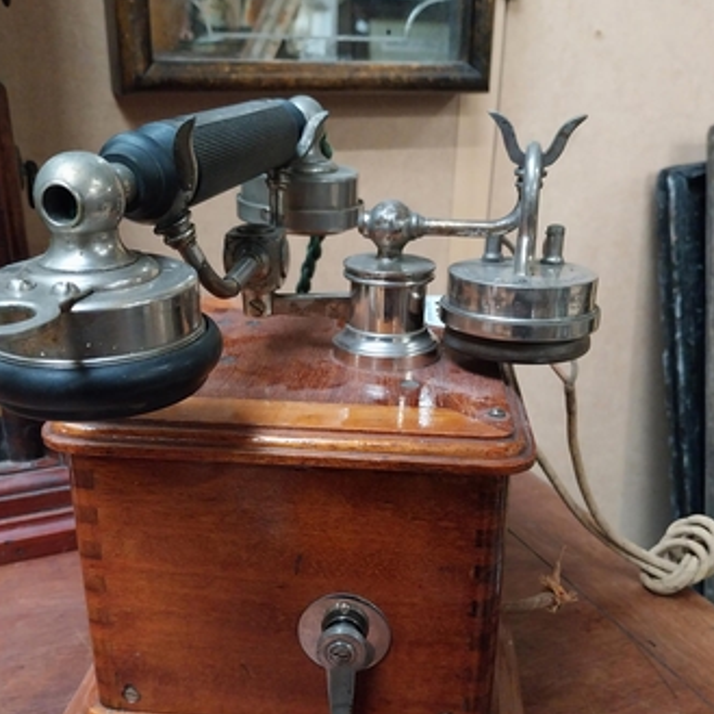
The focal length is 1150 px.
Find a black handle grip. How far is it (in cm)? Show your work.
Position in the image: (211, 148)
Opposite edges: (135, 176), (304, 120)
Size in the image = sqrt((304 - 135)^2 + (176 - 120)^2) = 178 px
Actual size ≈ 7.2 cm
Distance = focal length * actual size / size in the image = 1150 * 7.2 / 178 = 46.5 cm
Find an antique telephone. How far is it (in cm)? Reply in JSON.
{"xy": [287, 463], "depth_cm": 46.3}
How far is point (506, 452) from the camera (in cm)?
45.6
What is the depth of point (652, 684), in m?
0.566
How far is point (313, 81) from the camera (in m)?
0.741
